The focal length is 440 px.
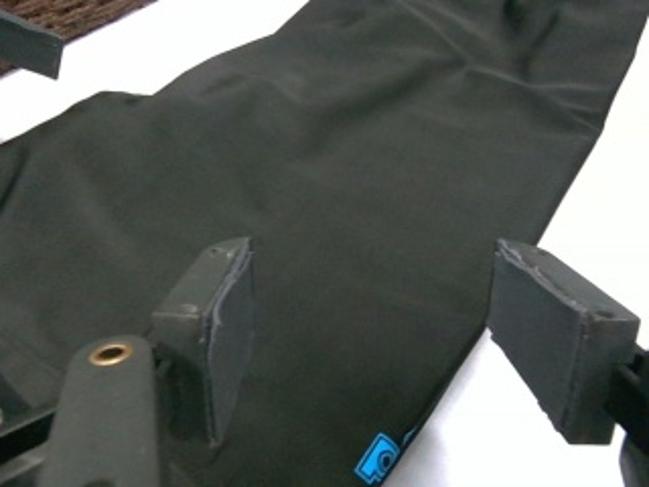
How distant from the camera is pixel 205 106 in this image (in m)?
0.254

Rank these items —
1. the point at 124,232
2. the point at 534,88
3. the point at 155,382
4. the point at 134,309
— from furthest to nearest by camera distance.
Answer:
1. the point at 534,88
2. the point at 124,232
3. the point at 134,309
4. the point at 155,382

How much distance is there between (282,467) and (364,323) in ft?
0.175

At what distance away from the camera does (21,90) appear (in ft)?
0.975

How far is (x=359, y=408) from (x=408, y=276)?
0.171 ft

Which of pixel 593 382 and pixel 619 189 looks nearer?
pixel 593 382

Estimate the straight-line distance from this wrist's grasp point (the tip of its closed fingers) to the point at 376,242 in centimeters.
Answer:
6.8

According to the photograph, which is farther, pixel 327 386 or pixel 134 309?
pixel 134 309

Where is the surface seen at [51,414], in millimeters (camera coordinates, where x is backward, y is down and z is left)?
(-65, 25, 40)

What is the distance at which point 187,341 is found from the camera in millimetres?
70

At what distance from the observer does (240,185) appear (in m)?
0.208

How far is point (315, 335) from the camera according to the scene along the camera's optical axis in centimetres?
15.8

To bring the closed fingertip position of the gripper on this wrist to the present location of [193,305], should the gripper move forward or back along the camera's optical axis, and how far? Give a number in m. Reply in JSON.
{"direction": "back", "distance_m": 0.039}

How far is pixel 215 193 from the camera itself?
208 mm

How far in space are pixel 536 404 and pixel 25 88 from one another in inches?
13.71

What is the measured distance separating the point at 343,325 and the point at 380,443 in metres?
0.041

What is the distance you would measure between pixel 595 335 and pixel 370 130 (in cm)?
17.4

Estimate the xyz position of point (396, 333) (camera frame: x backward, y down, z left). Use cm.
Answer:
(-15.3, 3.1, -2.5)

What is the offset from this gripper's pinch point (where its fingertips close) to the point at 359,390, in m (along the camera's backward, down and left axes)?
(-0.032, 0.042, 0.000)

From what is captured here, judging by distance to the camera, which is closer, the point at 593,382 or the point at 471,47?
the point at 593,382

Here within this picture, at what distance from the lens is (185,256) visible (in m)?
0.188

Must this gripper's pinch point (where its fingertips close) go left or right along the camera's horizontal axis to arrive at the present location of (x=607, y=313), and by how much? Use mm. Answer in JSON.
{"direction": "right", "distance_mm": 32}

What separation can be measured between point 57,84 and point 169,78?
0.264ft

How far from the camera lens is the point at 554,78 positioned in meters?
0.228

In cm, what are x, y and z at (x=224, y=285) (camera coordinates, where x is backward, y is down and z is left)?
(-8.1, 0.8, 1.8)

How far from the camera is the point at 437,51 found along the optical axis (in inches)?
9.73

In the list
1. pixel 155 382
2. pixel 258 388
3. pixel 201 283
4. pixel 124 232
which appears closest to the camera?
pixel 155 382
